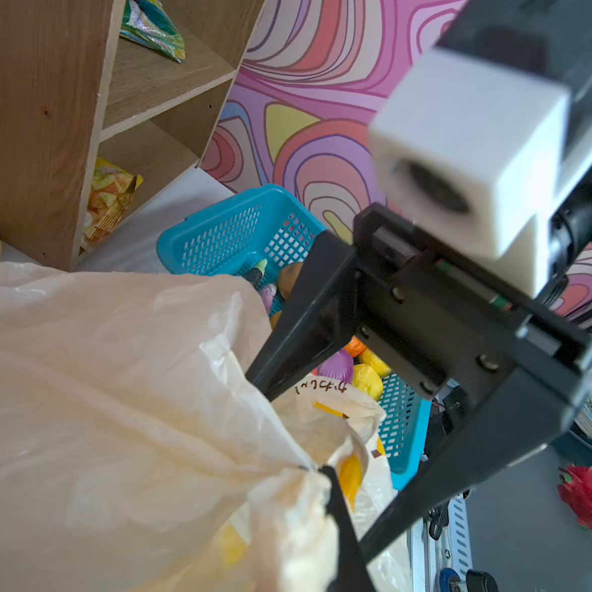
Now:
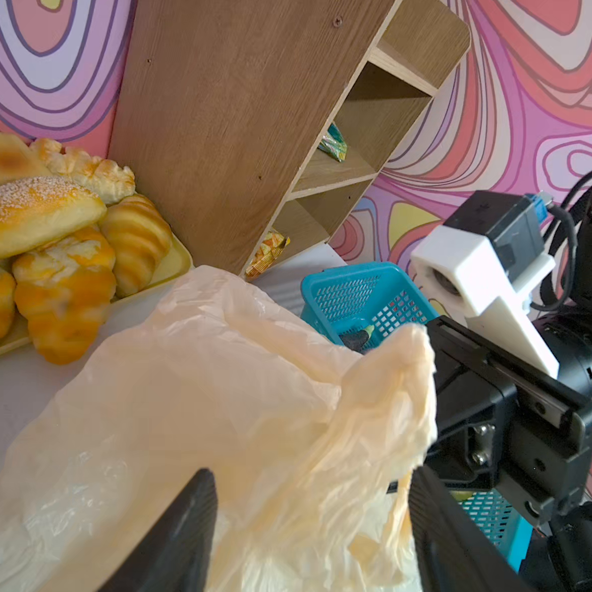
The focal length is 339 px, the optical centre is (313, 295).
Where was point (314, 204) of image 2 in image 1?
[168, 122]
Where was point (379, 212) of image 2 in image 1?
[251, 118]
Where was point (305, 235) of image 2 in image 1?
[164, 164]
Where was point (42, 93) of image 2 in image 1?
out of view
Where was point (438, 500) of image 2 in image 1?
on the gripper
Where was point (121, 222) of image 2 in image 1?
out of view
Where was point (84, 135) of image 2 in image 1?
out of view
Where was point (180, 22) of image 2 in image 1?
out of view
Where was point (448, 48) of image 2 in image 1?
out of view
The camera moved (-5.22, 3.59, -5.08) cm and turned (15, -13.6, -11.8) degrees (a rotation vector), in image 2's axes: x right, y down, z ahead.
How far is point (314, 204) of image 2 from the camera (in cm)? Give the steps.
Same point in image 1: (168, 122)
Lens distortion: small, but non-square pixels can throw off triangulation
Depth by eye: about 70.7 cm
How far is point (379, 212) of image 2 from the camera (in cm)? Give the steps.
Same point in image 1: (251, 118)
Lens distortion: small, but non-square pixels can throw off triangulation
Depth by eye: about 71.8 cm
